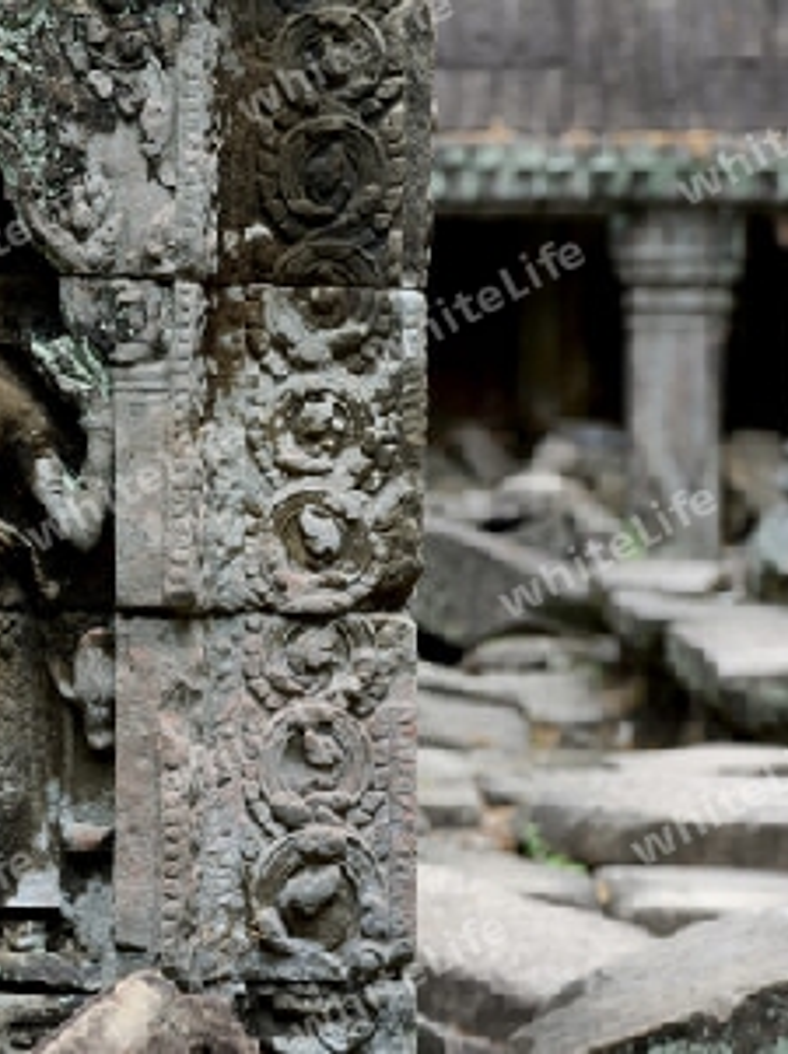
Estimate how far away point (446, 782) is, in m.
9.30
